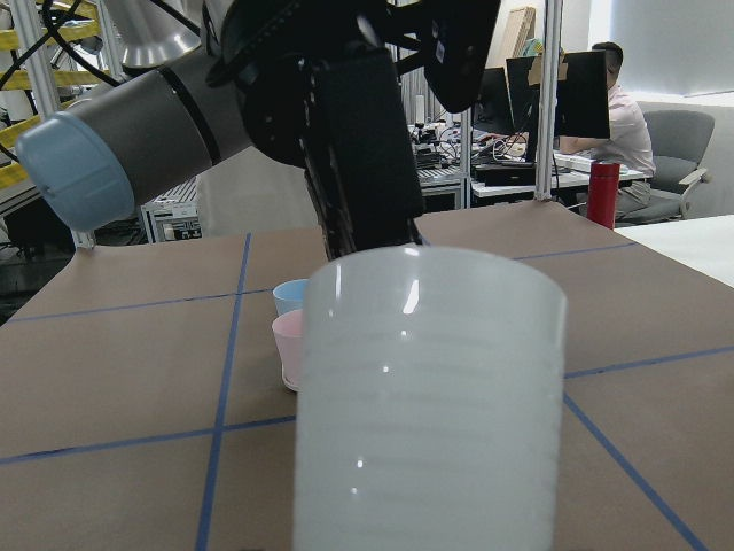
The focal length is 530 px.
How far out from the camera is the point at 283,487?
0.51 m

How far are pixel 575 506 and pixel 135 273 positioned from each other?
951mm

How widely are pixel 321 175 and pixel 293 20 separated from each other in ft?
0.23

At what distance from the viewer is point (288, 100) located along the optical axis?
10.23 inches

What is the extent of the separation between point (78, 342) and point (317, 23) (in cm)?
76.3

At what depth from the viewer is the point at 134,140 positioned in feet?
1.18

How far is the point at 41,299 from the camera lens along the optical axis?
3.327ft

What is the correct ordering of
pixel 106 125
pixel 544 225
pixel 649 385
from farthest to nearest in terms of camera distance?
pixel 544 225
pixel 649 385
pixel 106 125

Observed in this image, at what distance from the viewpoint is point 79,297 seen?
1.01m

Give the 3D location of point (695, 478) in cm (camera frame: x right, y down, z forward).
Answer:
(30.0, 18.8, 48.5)

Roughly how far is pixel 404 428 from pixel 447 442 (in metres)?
0.01

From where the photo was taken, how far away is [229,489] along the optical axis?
20.26 inches

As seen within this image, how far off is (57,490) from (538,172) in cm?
125.3

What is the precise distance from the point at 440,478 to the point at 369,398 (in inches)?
0.96

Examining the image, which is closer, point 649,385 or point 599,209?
point 649,385

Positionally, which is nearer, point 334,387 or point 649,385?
point 334,387

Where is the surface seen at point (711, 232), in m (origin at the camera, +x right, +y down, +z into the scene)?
(0.908, -0.109, 1.399)

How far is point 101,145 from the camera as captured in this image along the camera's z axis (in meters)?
0.35

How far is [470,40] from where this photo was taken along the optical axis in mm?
293

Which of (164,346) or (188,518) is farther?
(164,346)

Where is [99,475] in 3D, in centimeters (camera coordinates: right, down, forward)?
(-27.7, 20.8, 54.5)

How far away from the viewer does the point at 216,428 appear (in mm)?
605

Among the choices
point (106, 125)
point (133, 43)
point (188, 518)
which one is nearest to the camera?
point (106, 125)
